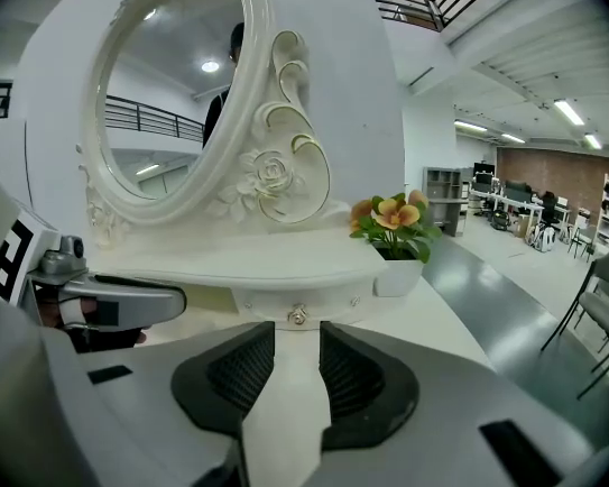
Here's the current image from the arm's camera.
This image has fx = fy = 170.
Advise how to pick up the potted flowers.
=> Grip the pot, not the petals.
Which object lies further away from the lens, the spot at pixel (213,178) or the drawer at (324,305)? Use a full sentence.
=> Ranking the spot at pixel (213,178) and the drawer at (324,305) by depth, the farther comes out as the spot at pixel (213,178).
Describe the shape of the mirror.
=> The mirror is oval.
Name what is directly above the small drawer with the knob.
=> the vanity's curved white shelf
Is distance camera to the flower pot at (394,231) smaller than 32 centimetres? True or false?
=> true
